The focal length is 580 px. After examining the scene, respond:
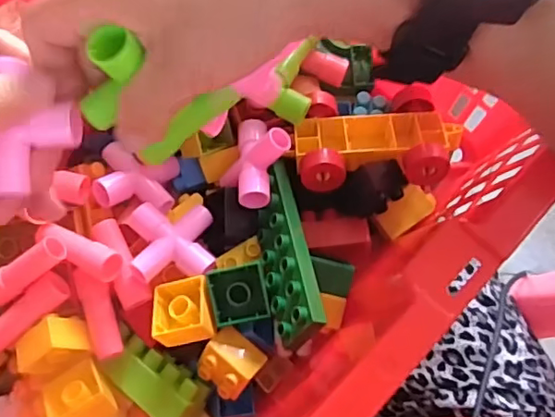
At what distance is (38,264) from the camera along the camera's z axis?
33.0 cm

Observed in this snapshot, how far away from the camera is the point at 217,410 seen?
13.97 inches

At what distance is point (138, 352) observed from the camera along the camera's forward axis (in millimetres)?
349

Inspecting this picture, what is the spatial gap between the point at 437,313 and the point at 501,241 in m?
0.042

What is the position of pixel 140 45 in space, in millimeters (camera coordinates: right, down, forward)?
(-54, -64, 227)

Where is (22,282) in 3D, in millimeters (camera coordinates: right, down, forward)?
(-147, 42, 334)

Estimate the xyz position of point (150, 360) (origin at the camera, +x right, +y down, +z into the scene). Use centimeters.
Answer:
(-7.6, 9.0, 34.5)

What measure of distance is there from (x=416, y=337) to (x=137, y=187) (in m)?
0.209

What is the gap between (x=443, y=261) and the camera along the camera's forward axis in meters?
0.242

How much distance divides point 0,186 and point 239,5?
0.125 metres

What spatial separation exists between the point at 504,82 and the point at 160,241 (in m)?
0.211

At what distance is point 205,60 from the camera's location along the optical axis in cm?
22.4

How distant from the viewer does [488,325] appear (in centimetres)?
44.3

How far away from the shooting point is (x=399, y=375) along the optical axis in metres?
0.229

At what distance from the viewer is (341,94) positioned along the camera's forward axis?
408 mm

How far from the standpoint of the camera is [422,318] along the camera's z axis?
23.6 centimetres
